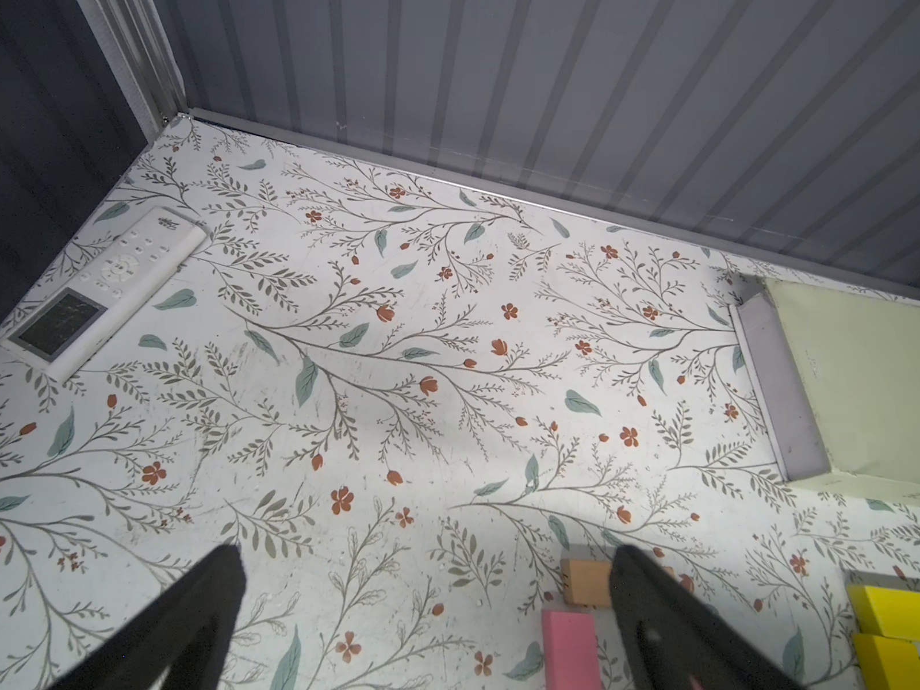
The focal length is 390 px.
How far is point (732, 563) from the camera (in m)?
0.28
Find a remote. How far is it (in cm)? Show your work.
Location: (106, 292)
Opposite edges: (83, 267), (128, 317)
Size in pixels = sqrt((128 - 83)^2 + (317 - 267)^2) = 67 px
True size ≈ 5.5 cm
Depth = focal length * true size / size in pixels = 390 * 5.5 / 67 = 32.0 cm
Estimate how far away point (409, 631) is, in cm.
24.1
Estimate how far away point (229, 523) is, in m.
0.26
